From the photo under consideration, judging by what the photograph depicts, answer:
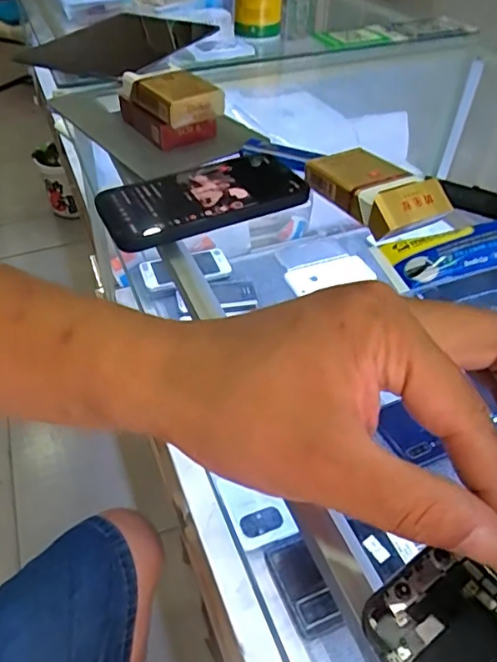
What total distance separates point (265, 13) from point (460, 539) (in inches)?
28.04

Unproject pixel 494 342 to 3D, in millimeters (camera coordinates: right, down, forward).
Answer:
(89, 4, 202)

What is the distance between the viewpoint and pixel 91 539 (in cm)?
60.7

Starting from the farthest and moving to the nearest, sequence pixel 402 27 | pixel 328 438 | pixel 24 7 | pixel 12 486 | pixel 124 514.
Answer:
pixel 24 7 > pixel 12 486 > pixel 402 27 > pixel 124 514 > pixel 328 438

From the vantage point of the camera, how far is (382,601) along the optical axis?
7.77 inches

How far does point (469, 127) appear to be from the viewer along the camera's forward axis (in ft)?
5.649

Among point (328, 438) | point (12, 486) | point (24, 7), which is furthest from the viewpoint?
point (24, 7)

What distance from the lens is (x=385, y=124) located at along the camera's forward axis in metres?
0.781

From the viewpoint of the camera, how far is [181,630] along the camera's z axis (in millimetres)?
1070

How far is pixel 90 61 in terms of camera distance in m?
0.791

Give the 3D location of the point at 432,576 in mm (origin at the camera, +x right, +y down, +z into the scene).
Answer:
(66, 88, 206)

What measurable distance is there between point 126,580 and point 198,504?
0.138 metres

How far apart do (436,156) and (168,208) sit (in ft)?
2.035

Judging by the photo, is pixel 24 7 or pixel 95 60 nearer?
pixel 95 60

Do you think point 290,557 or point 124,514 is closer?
point 290,557

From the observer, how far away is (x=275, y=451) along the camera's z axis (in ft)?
0.579

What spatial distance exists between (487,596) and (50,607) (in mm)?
471

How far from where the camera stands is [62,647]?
0.521m

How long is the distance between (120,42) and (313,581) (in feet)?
2.546

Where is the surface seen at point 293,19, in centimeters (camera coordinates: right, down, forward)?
(21.5, -149.9, 246.0)

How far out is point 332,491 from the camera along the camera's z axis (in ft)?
0.570

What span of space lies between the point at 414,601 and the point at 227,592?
308 mm

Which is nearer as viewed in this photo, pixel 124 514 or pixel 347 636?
pixel 347 636
